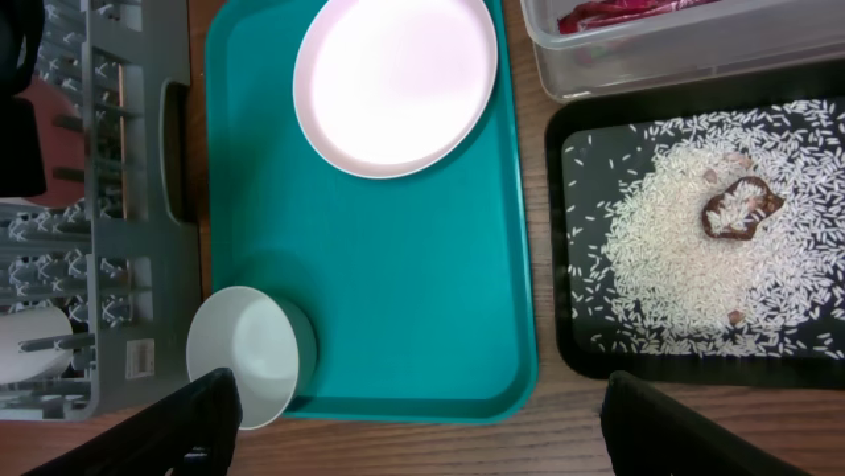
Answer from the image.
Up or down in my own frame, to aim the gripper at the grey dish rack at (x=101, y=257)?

down

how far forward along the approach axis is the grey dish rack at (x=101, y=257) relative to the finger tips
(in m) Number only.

0.243

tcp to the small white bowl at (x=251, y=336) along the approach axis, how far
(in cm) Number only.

26.1

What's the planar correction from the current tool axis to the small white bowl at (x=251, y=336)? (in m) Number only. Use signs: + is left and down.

(0.163, 0.187)

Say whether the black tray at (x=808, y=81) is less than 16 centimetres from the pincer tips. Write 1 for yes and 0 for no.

0

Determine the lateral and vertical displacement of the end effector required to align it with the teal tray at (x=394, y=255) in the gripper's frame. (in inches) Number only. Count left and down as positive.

(0.9, 3.9)

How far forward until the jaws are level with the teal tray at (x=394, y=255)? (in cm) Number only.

25.8

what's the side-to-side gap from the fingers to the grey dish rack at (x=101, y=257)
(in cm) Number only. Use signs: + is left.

26.8

